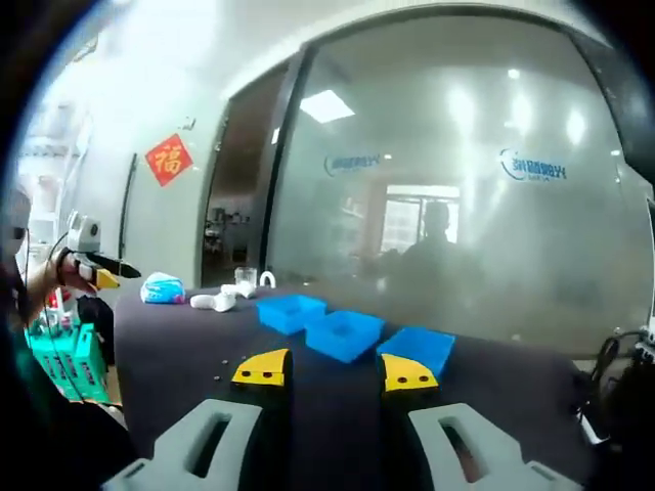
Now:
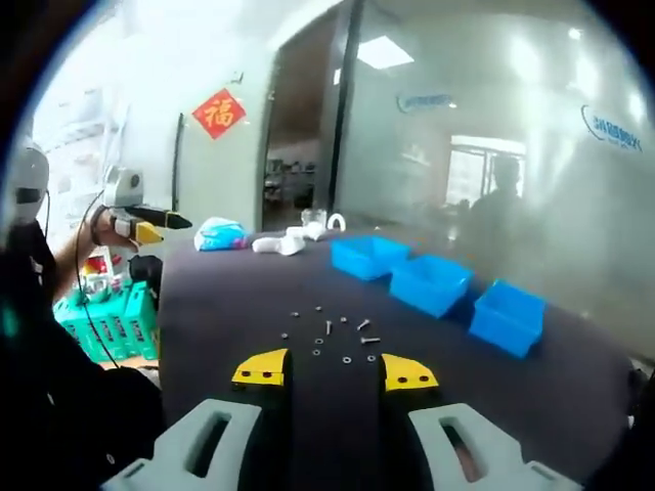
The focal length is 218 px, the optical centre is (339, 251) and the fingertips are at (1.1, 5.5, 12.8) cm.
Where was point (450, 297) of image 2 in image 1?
[362, 344]
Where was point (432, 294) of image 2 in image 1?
[343, 343]
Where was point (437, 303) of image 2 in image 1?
[348, 351]
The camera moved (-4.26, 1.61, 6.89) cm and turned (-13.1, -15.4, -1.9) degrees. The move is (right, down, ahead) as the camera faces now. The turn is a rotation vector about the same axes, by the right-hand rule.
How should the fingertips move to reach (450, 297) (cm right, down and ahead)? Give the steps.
In image 1: (362, 344)
Lens distortion: too large to triangulate
Depth: about 30.9 cm
Right of the camera: about 17.7 cm
Down from the camera: about 7.2 cm
Offset = (right, down, depth) - fingertips = (17.7, 7.2, 30.9) - (1.1, 5.5, 12.8) = (16.6, 1.7, 18.1) cm
Is that point where the fingertips would close? no
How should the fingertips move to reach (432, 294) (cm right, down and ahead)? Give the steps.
In image 1: (343, 343)
Lens distortion: too large to triangulate
Depth: about 31.9 cm
Right of the camera: about 14.8 cm
Down from the camera: about 6.7 cm
Offset = (right, down, depth) - fingertips = (14.8, 6.7, 31.9) - (1.1, 5.5, 12.8) = (13.7, 1.2, 19.1) cm
Is that point where the fingertips would close? no
